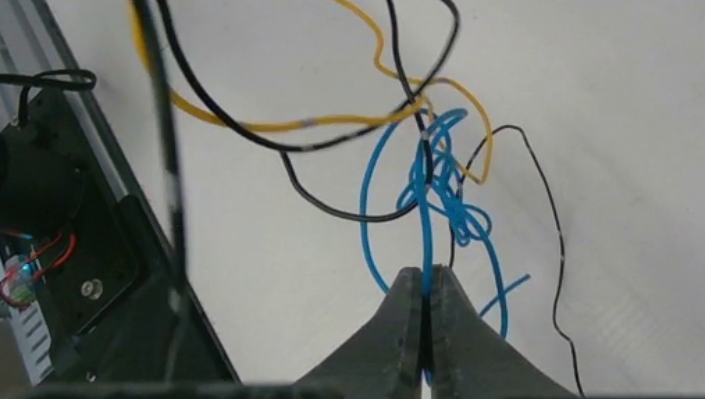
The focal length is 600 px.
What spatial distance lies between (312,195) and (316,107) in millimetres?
57

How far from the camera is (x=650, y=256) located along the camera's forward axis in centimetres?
26.4

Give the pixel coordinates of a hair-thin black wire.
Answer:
(562, 245)

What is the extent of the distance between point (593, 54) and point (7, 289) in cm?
42.1

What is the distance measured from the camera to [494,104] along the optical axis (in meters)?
0.32

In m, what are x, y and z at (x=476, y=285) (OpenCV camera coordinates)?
(0.063, 0.044, 0.300)

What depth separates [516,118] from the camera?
31.4cm

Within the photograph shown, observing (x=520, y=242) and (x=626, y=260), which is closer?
(x=626, y=260)

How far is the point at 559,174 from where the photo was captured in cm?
29.5

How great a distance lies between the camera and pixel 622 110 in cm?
28.8

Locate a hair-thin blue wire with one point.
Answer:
(427, 224)

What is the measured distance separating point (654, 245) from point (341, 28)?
23.2cm

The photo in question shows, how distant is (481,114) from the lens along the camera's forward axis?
12.78 inches

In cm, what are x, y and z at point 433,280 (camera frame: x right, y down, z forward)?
(1.8, 1.8, 13.3)

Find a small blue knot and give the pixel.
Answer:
(444, 178)

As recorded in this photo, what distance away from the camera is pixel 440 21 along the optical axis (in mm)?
353

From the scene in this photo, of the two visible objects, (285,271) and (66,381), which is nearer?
(285,271)

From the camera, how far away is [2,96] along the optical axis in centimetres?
52.7

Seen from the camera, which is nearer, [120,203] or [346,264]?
[346,264]

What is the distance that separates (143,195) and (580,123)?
29.4 cm
